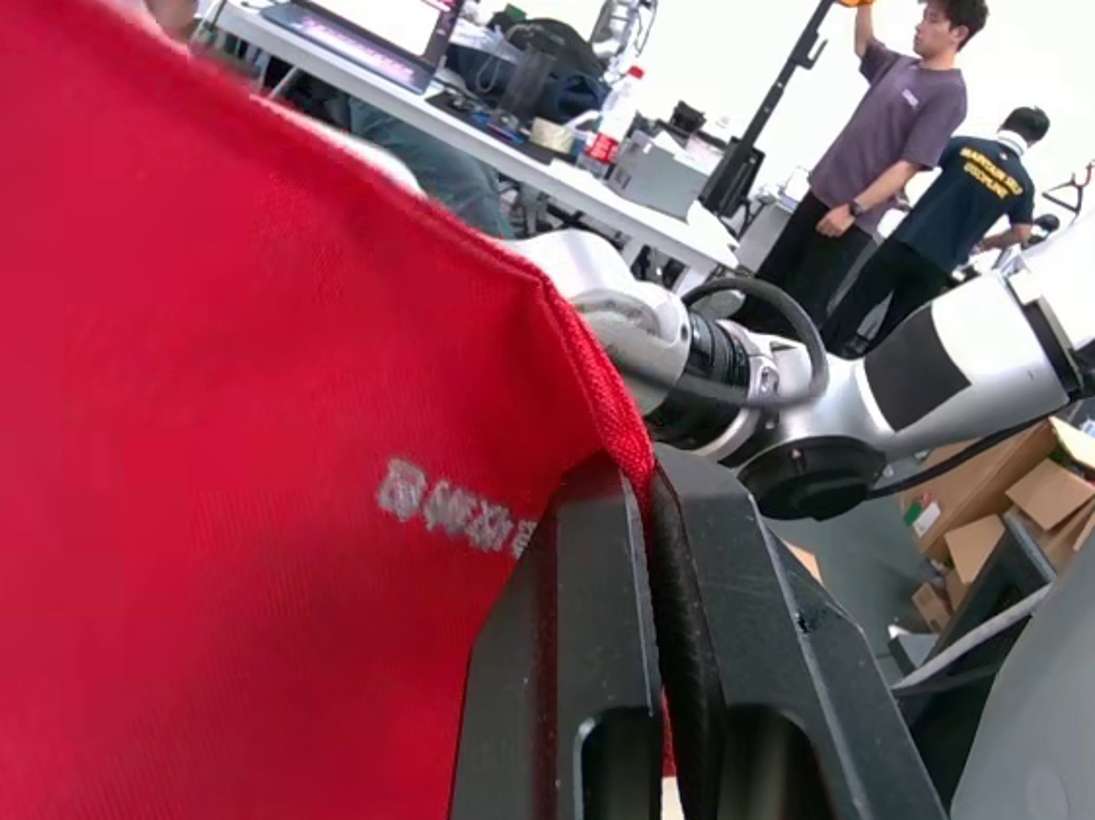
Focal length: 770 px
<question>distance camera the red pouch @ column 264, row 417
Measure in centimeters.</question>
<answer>Around 10.5cm.</answer>
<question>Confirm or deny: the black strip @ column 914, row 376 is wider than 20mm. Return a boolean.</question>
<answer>true</answer>
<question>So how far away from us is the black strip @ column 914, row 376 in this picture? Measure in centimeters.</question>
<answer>It's roughly 32.7cm from the lens.</answer>
